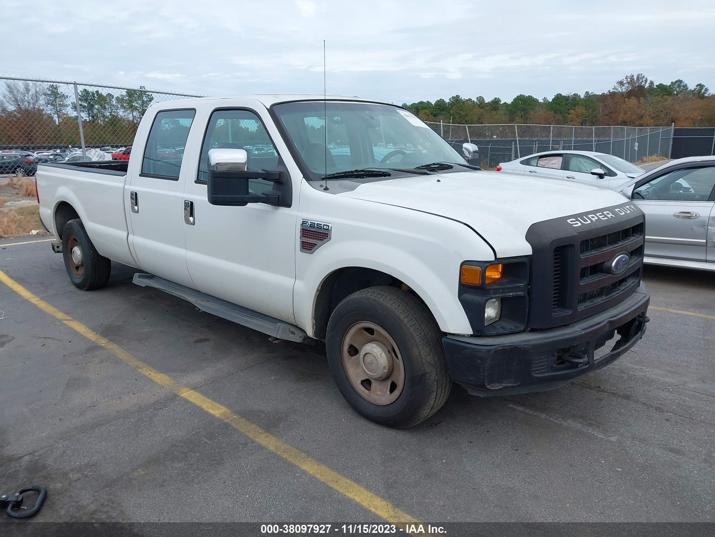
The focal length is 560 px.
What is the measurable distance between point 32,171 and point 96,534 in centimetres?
1644

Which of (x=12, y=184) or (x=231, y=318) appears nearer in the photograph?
(x=231, y=318)

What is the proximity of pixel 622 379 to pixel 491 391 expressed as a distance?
1733 millimetres

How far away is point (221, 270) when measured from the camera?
4.36 m

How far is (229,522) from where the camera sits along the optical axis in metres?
2.68

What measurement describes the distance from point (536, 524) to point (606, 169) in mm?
9480

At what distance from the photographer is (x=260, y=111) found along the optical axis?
407 cm

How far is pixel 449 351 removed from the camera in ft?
9.78

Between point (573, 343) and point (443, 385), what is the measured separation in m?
0.74

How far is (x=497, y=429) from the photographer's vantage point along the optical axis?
353 centimetres

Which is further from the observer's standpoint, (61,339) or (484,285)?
(61,339)

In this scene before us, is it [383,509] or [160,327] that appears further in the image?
[160,327]

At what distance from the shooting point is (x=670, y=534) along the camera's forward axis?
256 cm

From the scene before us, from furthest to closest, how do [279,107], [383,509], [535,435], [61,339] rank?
[61,339]
[279,107]
[535,435]
[383,509]

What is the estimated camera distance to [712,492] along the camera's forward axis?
2859 millimetres

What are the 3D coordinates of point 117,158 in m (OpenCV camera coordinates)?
(-5.35, -2.46, 12.47)

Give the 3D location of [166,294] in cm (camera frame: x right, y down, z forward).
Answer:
(-224, 30, 653)

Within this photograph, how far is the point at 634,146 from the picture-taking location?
108ft

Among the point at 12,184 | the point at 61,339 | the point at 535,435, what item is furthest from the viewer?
the point at 12,184

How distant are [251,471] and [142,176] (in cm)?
315

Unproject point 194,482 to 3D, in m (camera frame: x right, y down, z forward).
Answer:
(-0.87, 1.14, 2.99)

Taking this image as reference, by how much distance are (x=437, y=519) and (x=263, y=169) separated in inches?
101

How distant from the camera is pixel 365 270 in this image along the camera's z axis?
11.8ft
